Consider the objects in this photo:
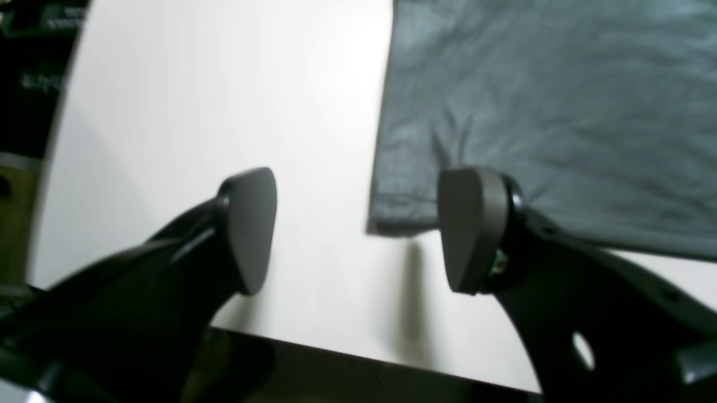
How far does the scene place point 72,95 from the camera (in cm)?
17.5

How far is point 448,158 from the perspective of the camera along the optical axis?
15.3 cm

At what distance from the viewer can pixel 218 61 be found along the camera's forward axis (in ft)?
0.555

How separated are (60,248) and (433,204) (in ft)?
0.680

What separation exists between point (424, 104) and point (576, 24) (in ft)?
0.288

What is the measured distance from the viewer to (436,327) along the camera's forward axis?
148 mm

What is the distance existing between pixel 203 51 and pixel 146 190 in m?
0.084

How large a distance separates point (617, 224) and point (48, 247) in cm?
29.9

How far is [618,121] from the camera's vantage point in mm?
147

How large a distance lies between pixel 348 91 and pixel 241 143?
64 millimetres

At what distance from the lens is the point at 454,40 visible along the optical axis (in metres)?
0.156

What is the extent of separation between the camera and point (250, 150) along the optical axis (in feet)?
0.536

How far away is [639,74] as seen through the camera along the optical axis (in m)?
0.148

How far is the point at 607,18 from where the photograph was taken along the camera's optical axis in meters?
0.152

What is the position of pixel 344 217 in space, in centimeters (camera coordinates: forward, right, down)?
(15.7, -1.0, 0.7)

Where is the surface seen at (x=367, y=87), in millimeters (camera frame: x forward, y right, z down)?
(160, 2, -62)

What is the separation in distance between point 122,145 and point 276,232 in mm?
103

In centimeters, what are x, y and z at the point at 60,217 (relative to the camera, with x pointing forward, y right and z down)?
(17.0, -17.2, 0.7)
